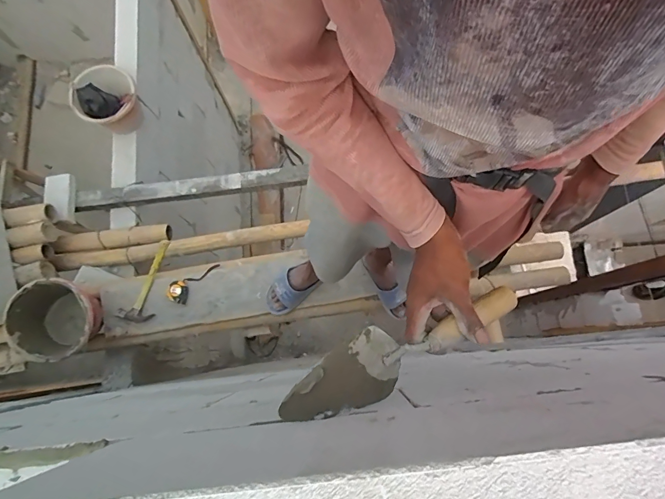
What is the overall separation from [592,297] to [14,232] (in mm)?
2041

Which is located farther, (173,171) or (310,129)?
(173,171)

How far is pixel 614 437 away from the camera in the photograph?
0.732 feet

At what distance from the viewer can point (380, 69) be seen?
0.300 meters

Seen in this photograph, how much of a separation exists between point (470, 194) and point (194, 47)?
236.9cm

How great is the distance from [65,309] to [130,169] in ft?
1.980

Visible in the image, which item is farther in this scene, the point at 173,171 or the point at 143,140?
the point at 173,171

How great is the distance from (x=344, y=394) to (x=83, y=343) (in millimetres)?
1025

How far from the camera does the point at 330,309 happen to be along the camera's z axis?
4.287ft

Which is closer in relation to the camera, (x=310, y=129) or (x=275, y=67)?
(x=275, y=67)

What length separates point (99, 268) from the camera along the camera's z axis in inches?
55.27

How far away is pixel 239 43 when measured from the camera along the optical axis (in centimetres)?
29.5

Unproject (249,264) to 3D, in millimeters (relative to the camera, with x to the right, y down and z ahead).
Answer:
(-278, 54, 1311)

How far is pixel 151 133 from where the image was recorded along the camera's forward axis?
5.619 ft

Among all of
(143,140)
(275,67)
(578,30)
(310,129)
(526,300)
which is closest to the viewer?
(578,30)

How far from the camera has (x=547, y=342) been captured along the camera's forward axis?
1.091 meters

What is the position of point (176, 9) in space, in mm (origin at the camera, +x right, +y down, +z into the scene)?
(-775, -1194, 2031)

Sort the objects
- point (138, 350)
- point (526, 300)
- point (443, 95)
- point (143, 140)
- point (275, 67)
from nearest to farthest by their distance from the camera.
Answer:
point (443, 95)
point (275, 67)
point (138, 350)
point (143, 140)
point (526, 300)

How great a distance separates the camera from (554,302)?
166.0cm

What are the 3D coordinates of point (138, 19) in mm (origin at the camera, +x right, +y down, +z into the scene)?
(-793, -942, 1679)

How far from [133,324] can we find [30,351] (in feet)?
0.845

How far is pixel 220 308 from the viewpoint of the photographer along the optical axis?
1267mm

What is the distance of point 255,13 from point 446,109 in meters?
0.149
